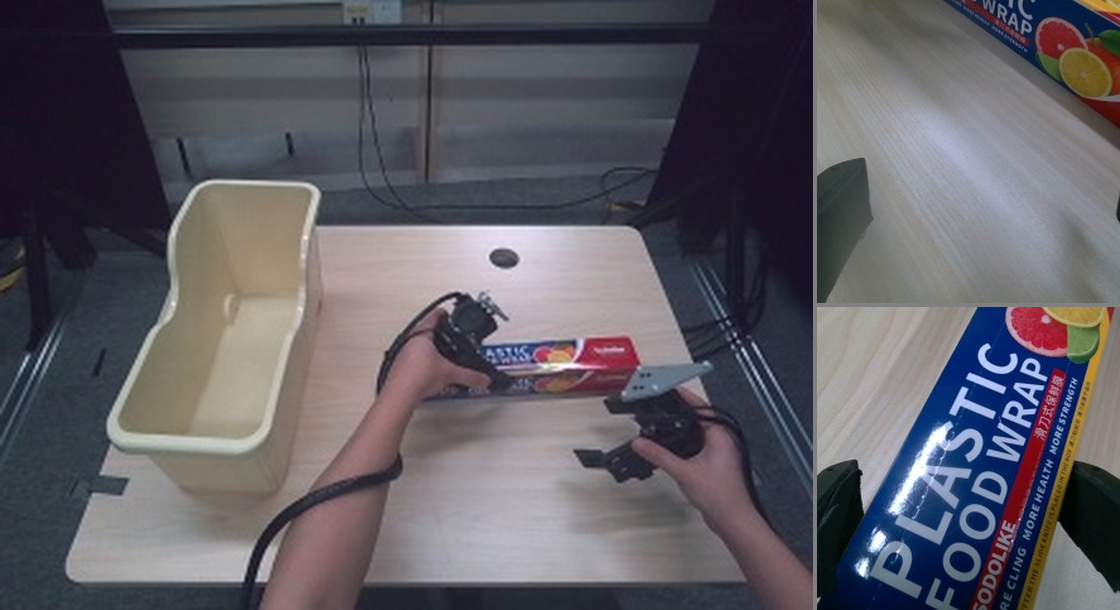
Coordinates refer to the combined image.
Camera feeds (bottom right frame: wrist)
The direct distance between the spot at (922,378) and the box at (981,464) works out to 90 mm.
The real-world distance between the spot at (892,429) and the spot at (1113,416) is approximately 125 mm.
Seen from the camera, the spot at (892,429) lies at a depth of 137 mm.
